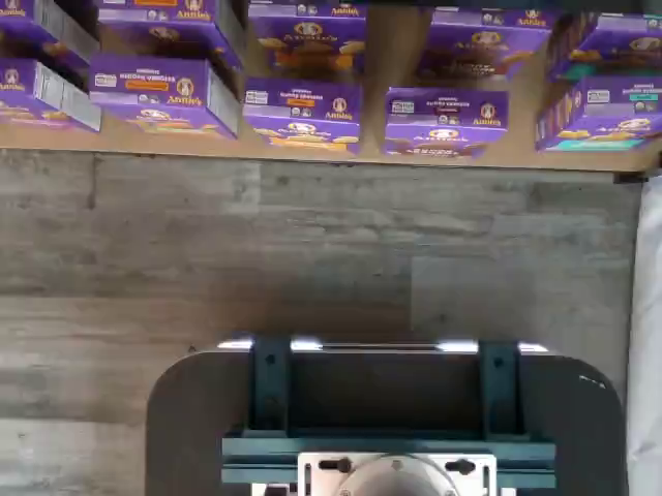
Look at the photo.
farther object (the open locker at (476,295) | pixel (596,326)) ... not visible
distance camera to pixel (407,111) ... 72.5 cm
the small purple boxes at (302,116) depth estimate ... 72.7 cm
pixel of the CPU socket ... no CPU socket in view
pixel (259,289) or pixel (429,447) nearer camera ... pixel (429,447)
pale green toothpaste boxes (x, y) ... not in this picture
